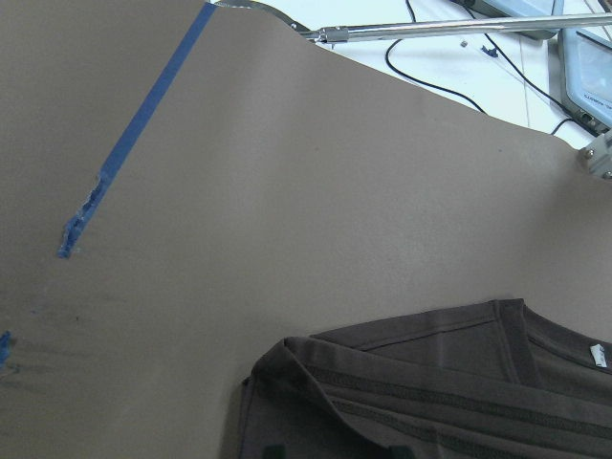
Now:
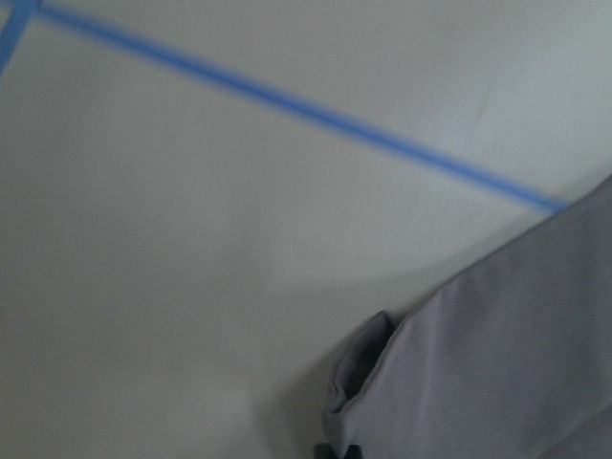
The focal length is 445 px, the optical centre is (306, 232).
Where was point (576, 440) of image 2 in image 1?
out of view
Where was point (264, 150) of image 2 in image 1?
out of view
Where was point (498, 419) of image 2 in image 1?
out of view
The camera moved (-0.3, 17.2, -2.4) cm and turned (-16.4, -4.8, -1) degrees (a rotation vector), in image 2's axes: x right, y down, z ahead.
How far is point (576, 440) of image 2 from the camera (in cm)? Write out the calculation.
Match in image 1: out of view, so can't triangulate
Depth by eye ≈ 24.9 cm
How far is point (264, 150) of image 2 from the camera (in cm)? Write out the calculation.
Match in image 1: out of view, so can't triangulate
Depth by eye ≈ 24.3 cm
